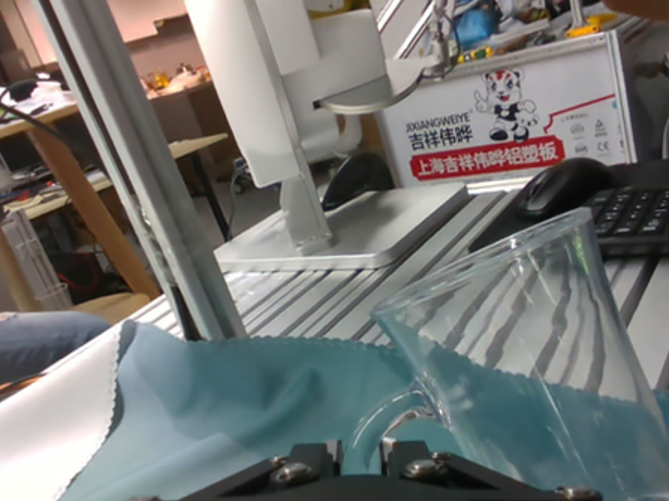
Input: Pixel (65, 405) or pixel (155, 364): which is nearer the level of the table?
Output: Pixel (65, 405) is lower.
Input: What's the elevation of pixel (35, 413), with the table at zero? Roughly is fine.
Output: Its height is 2 cm.
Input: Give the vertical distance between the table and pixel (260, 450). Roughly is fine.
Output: It's 0 cm up.
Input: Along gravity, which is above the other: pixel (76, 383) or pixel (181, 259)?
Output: It's pixel (181, 259).
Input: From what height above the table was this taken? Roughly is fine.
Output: The camera is at 23 cm.
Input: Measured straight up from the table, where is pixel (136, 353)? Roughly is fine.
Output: It's 4 cm up.
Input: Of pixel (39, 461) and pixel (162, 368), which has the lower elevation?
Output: Pixel (39, 461) is lower.
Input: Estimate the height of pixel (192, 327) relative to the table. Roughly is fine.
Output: Its height is 7 cm.
